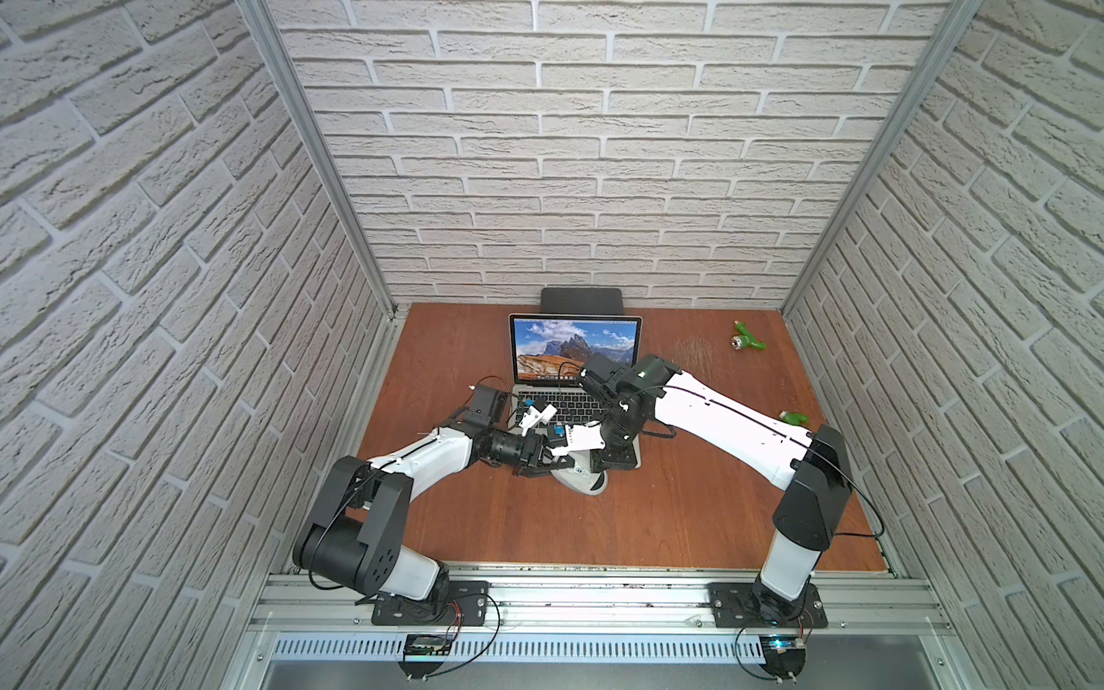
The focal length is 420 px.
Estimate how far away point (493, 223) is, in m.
1.052
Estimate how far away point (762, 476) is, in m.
0.502
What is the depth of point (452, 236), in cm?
107.9
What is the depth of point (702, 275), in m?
1.184
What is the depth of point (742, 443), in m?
0.492
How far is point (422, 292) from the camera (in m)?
1.228
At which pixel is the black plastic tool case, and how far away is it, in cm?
(553, 301), 118.8 cm
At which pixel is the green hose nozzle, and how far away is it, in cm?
(745, 339), 112.8 cm
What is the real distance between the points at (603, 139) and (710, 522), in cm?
83.3
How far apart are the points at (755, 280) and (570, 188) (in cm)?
59.8
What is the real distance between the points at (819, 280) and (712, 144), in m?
0.500
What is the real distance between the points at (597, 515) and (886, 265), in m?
0.806
